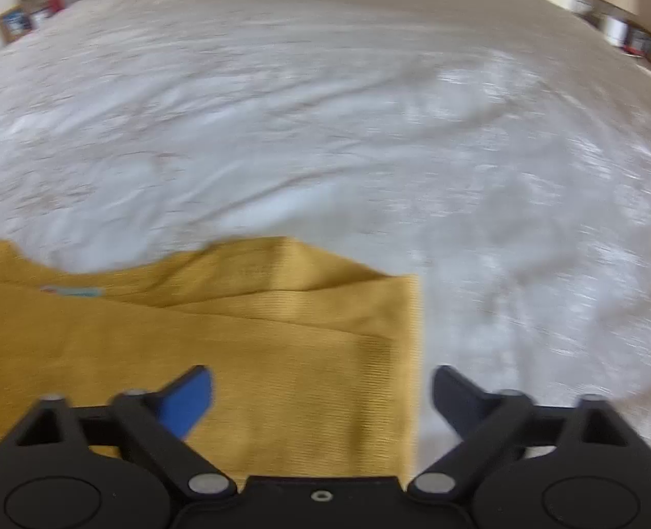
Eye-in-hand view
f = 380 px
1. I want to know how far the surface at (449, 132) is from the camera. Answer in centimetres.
33.2 centimetres
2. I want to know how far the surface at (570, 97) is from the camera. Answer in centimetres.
41.7 centimetres
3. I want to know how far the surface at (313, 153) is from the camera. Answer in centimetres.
29.9 centimetres
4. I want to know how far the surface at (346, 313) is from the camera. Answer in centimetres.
20.3 centimetres
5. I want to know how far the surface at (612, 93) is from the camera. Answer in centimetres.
45.2 centimetres
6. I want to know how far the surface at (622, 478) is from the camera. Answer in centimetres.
4.3 centimetres
